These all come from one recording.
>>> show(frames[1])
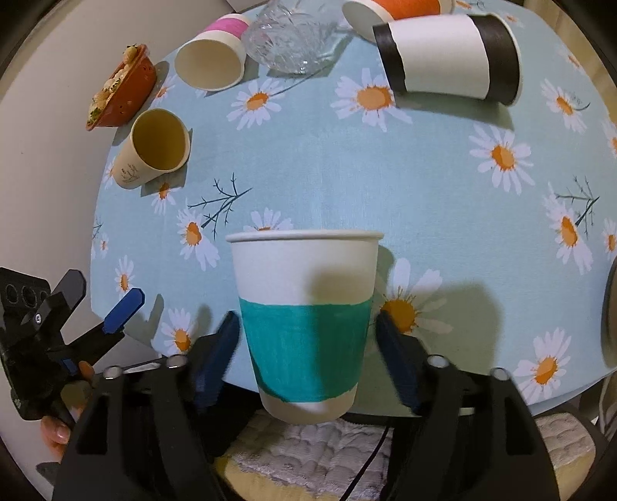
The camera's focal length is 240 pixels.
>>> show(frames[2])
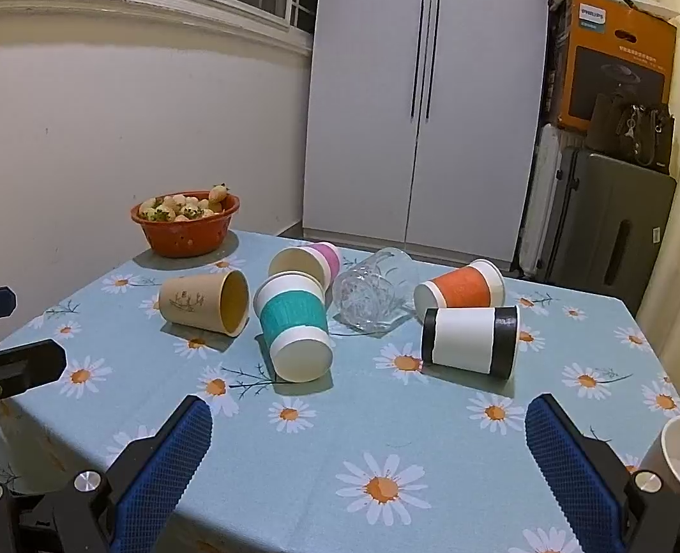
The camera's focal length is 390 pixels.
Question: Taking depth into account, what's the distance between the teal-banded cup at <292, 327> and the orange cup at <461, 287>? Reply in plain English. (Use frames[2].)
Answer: Measured point to point, the teal-banded cup at <292, 327> and the orange cup at <461, 287> are 20.1 cm apart.

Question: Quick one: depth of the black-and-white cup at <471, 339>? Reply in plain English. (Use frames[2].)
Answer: The black-and-white cup at <471, 339> is at a depth of 34.3 cm.

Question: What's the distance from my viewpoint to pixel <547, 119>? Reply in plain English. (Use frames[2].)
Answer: Measured from the camera, pixel <547, 119> is 135.3 cm away.

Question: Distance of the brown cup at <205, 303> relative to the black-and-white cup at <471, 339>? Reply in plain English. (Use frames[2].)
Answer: distance from the black-and-white cup at <471, 339> to the brown cup at <205, 303> is roughly 26.1 cm

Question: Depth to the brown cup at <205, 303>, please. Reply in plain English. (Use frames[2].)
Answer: The brown cup at <205, 303> has a depth from the camera of 37.9 cm.

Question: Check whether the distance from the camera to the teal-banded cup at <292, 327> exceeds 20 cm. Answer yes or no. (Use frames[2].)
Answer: Yes.

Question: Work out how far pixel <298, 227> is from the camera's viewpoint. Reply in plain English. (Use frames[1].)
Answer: From where the picture was taken, pixel <298, 227> is about 15.7 cm away.

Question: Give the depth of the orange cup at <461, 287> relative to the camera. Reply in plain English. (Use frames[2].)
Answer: The orange cup at <461, 287> sits 42.6 cm from the camera.

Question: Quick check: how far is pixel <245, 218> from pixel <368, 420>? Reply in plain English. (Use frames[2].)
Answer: The actual distance between pixel <245, 218> and pixel <368, 420> is close to 126.1 cm.

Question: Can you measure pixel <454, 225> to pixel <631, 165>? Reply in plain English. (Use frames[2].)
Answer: Pixel <631, 165> lies at a distance from pixel <454, 225> of about 86.1 cm.

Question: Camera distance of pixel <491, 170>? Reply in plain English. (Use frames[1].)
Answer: From where the picture was taken, pixel <491, 170> is about 11.2 cm away.

